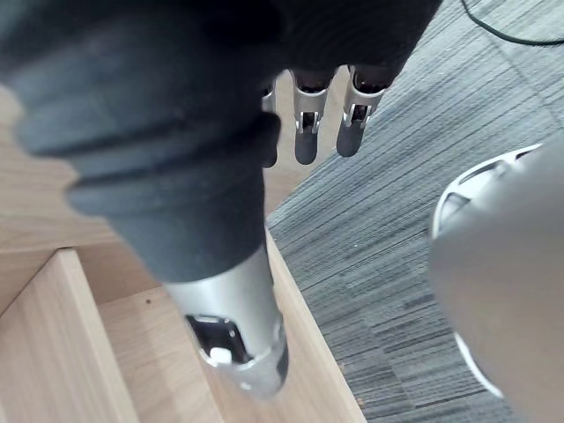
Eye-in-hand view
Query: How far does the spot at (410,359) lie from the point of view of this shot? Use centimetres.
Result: 54.8 centimetres.
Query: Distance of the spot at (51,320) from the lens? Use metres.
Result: 0.325 metres.
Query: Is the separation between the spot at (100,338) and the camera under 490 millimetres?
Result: Yes.
